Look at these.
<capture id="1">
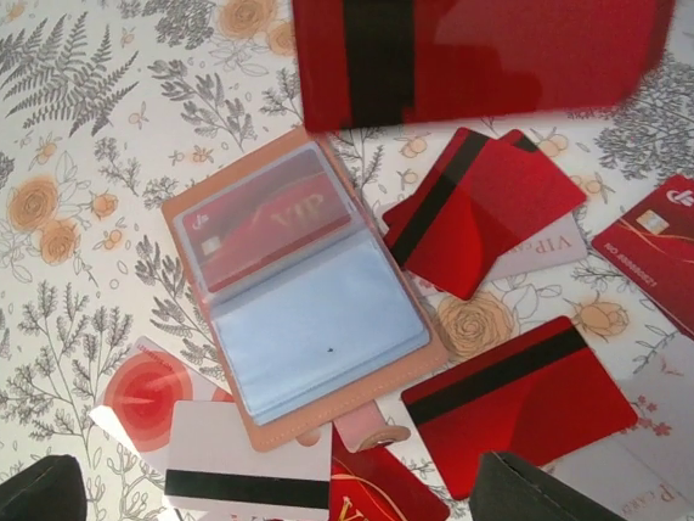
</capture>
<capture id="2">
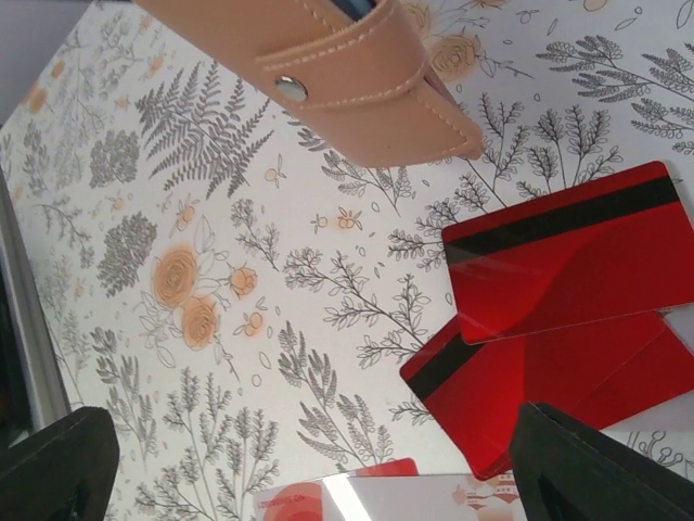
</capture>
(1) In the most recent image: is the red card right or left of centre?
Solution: right
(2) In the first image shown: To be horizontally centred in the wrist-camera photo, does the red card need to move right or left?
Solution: left
